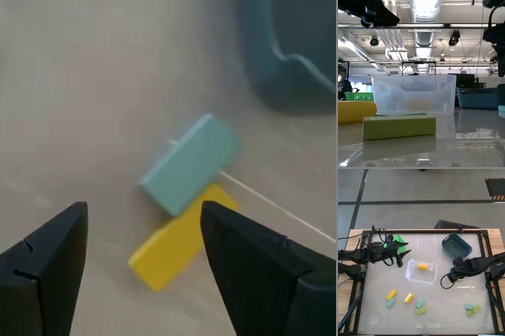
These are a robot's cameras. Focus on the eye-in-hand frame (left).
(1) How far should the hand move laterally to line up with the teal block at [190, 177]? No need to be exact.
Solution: About 3 cm right.
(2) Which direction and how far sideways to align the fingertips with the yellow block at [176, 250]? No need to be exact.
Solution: Close to 2 cm right.
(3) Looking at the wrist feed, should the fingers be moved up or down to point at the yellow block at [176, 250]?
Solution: I'd say down.
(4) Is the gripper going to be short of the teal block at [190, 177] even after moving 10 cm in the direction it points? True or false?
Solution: false
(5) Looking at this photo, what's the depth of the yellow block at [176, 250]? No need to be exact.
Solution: Somewhere near 17 cm.
